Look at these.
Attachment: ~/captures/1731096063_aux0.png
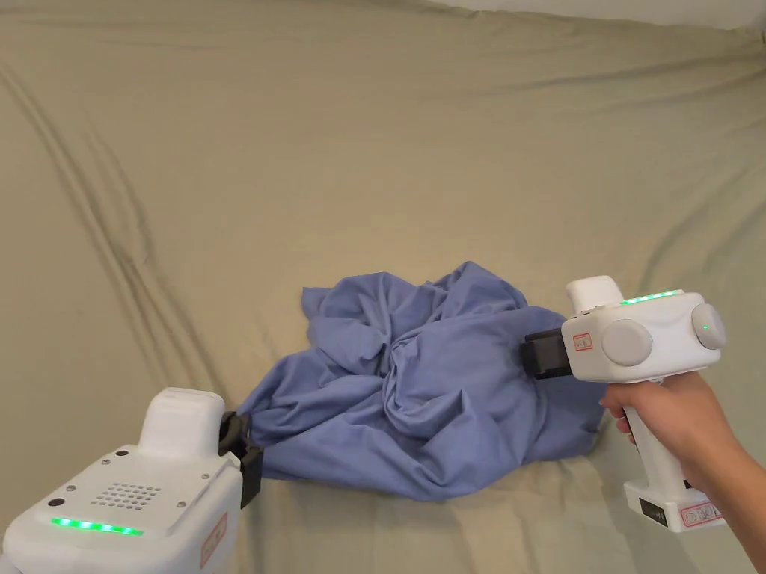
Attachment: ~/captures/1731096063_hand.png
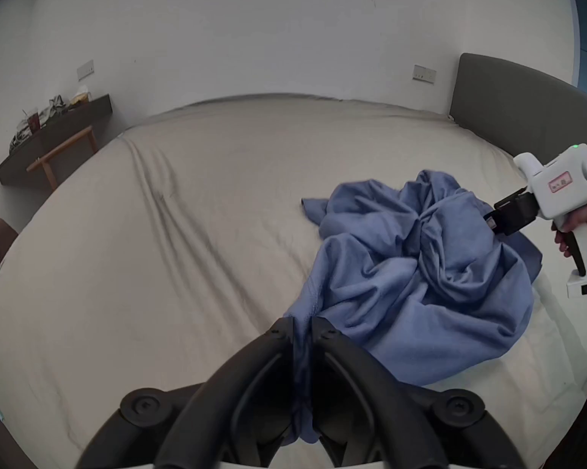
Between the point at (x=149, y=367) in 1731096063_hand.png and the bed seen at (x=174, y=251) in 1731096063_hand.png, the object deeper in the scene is the bed seen at (x=174, y=251) in 1731096063_hand.png.
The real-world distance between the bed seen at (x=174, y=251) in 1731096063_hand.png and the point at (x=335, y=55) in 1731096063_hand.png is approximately 49 inches.
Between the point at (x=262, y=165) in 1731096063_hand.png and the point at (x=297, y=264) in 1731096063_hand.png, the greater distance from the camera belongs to the point at (x=262, y=165) in 1731096063_hand.png.
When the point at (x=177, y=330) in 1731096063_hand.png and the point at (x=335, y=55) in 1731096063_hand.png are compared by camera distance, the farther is the point at (x=335, y=55) in 1731096063_hand.png.
